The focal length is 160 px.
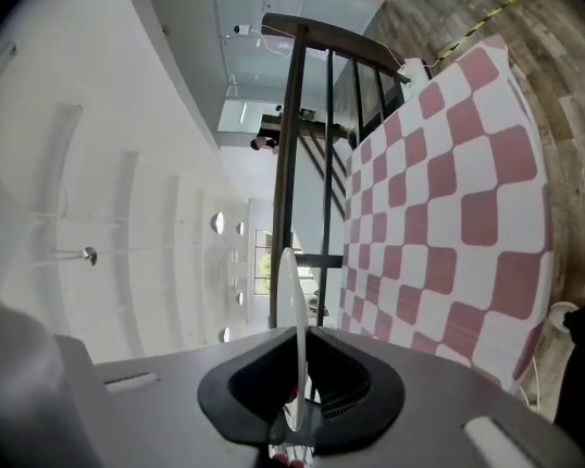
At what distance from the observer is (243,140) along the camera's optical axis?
9.889ft

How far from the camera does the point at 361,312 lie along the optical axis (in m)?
0.470

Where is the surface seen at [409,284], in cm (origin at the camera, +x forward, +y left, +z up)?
(29.8, -25.3, -10.9)

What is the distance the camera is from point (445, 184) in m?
0.223

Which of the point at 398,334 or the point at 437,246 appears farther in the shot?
the point at 398,334

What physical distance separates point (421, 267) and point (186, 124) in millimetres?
2797

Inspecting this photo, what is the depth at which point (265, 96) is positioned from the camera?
3189 millimetres

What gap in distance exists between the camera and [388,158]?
15.19 inches

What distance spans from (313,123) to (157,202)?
3.330 meters

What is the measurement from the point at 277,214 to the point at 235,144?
120.81 inches

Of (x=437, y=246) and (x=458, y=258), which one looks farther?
(x=437, y=246)

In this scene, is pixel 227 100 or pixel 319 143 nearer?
pixel 319 143

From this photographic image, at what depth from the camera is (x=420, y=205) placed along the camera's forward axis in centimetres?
28.4

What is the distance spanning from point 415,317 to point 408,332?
4.5cm

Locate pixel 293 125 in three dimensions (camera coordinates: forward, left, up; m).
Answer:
(0.699, 0.004, 0.506)

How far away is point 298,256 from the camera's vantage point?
0.693 metres

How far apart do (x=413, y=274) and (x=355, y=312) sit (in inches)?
11.42

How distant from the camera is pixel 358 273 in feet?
1.691

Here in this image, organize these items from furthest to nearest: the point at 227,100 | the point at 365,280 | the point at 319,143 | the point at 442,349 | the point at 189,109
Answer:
the point at 227,100
the point at 319,143
the point at 189,109
the point at 365,280
the point at 442,349

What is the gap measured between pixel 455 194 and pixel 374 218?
0.248 metres

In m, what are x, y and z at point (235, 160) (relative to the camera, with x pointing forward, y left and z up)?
(3.463, 1.282, 1.636)

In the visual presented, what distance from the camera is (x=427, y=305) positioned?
0.791ft

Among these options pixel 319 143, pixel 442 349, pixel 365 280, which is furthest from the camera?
pixel 319 143
